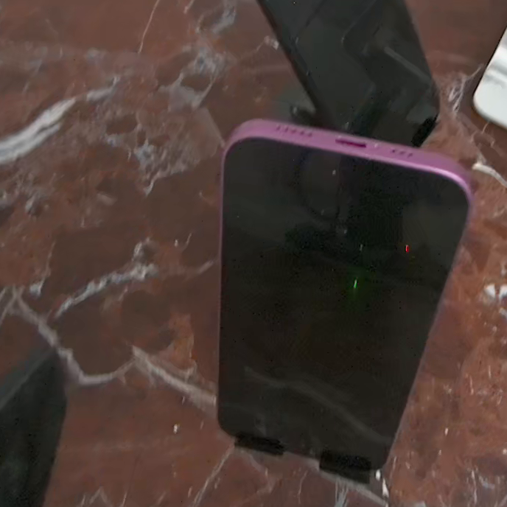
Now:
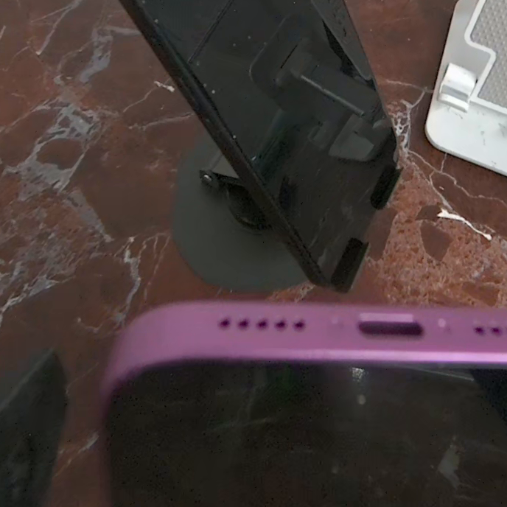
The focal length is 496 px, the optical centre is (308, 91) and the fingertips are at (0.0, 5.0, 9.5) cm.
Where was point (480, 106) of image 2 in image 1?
out of view
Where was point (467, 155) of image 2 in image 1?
[506, 123]
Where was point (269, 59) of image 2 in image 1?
[360, 31]
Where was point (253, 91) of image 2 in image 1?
[345, 56]
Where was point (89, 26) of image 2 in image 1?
out of view
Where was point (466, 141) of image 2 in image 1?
out of view
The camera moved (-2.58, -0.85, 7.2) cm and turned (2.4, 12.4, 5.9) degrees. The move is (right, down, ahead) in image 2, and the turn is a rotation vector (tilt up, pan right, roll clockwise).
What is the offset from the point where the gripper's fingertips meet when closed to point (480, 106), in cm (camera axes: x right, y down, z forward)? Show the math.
Match in image 1: out of view, so can't triangulate
Depth by eye ≈ 27.0 cm
Right of the camera = (x − centre x) × depth ÷ focal length = (480 − 308) × 27.0 ÷ 496 = 9.4 cm
Down from the camera = (y − centre y) × depth ÷ focal length = (106 − 91) × 27.0 ÷ 496 = 0.8 cm
Offset = (right, down, depth) − fingertips = (9.4, 0.8, 27.0) − (0.0, 5.0, 9.5) = (9.4, -4.2, 17.5) cm
Would closing now pinch that exact spot? no
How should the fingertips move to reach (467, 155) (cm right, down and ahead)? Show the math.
Match in image 1: (506, 123)
Lens distortion: small
Corrected for the turn = (506, 123) rotated by (-2.4, -12.4, -5.9) degrees = (393, 127)
Parallax in x = 393 − 467 = -74 px
Pixels from centre = 393 − 308 = 85 px
Depth = (focal length × move right − pixels from centre × move ahead) ÷ parallax = (496 × (-2.58) − 85 × 7.2) ÷ (-74) = (-1279.68 − 612) ÷ (-74) = -1891.68 ÷ (-74) = 25.6 cm
Right of the camera ≈ 8.2 cm
Down from the camera ≈ 3.1 cm
Offset = (right, down, depth) − fingertips = (8.2, 3.1, 25.6) − (0.0, 5.0, 9.5) = (8.2, -1.9, 16.1) cm
Would closing now pinch that exact spot? no
